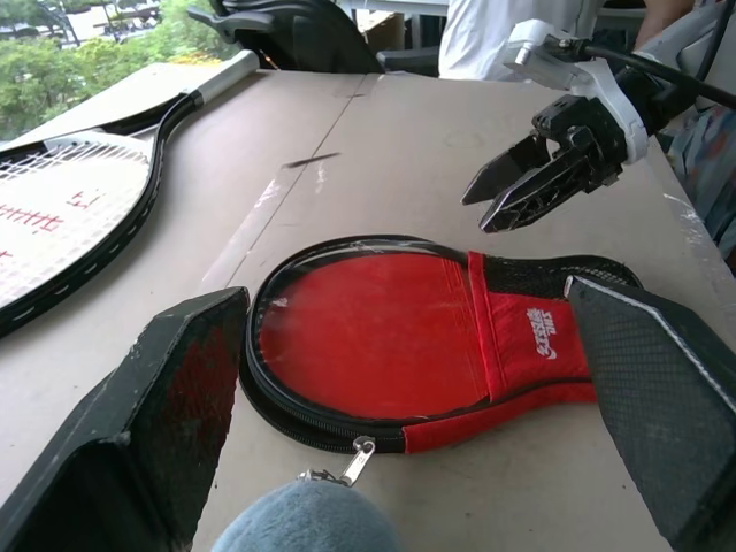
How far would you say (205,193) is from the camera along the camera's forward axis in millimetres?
434

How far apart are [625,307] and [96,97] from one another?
71.2cm

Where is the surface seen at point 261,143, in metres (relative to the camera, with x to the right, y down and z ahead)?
(-0.120, -0.155, 0.511)

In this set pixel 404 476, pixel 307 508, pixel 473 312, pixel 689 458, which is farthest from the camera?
pixel 473 312

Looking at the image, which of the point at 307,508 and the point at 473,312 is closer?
the point at 307,508

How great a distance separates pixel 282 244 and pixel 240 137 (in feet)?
0.708

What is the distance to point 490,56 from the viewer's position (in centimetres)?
91.2

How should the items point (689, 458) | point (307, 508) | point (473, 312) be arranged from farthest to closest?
point (473, 312) > point (307, 508) > point (689, 458)

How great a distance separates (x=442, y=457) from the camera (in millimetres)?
236

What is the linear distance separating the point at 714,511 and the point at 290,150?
489 mm

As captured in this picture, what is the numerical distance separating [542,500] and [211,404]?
0.197 meters

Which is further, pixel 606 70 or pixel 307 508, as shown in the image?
pixel 606 70

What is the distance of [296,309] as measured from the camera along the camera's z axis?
1.001 feet

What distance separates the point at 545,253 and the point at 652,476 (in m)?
0.308

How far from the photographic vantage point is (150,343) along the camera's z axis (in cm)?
7.0

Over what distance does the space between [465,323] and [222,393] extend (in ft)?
0.739

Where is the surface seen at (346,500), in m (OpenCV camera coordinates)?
(-0.008, 0.082, 0.169)

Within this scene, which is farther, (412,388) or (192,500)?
(412,388)

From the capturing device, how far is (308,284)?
323 mm

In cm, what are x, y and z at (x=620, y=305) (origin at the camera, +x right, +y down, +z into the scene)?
(4.5, 0.4, 8.1)

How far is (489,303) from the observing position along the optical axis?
0.972 feet

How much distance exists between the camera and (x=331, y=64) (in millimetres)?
669

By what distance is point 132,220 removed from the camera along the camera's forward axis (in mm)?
386
